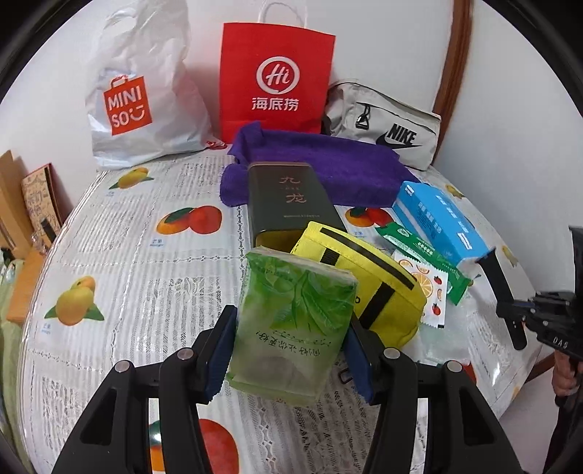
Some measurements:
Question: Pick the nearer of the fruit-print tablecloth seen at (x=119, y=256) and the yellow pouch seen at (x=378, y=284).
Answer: the yellow pouch

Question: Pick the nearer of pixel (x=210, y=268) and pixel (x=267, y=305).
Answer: pixel (x=267, y=305)

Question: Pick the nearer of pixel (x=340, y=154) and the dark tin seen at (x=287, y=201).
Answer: the dark tin seen at (x=287, y=201)

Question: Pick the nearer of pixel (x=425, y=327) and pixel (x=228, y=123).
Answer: pixel (x=425, y=327)

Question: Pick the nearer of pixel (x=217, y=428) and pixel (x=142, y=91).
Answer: pixel (x=217, y=428)

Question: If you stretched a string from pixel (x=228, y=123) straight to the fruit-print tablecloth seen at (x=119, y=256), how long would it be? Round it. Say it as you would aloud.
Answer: thirty-four centimetres

